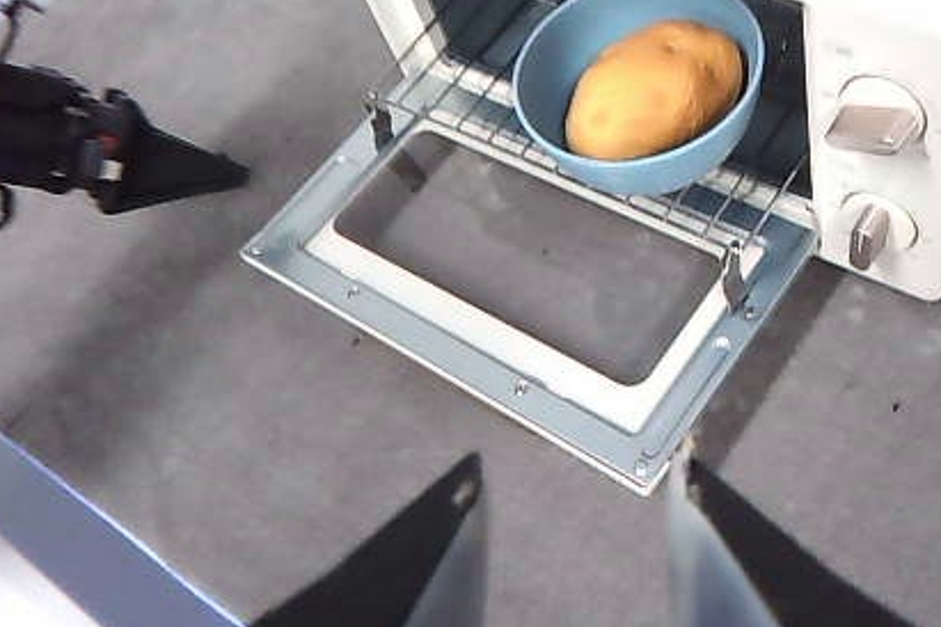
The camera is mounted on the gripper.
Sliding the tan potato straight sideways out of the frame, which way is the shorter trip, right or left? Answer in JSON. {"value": "right"}
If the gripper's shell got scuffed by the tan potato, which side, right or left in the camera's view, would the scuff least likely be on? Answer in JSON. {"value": "left"}
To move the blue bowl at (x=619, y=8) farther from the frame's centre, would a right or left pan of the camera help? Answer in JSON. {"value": "left"}
